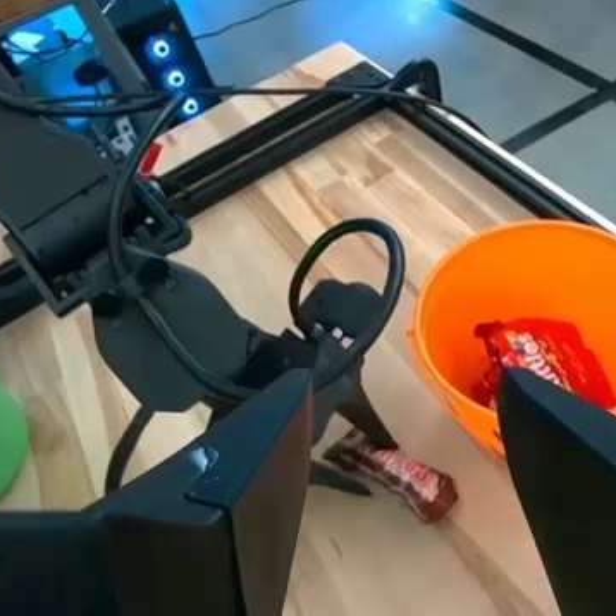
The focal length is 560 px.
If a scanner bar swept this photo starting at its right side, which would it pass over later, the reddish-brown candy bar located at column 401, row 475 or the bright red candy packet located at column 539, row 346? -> The reddish-brown candy bar.
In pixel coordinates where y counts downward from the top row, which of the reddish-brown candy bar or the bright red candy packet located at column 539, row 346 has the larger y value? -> The reddish-brown candy bar.
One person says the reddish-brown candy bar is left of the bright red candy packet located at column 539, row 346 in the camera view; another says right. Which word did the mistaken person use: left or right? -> Right.
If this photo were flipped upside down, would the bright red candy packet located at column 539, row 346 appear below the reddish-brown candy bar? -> Yes.
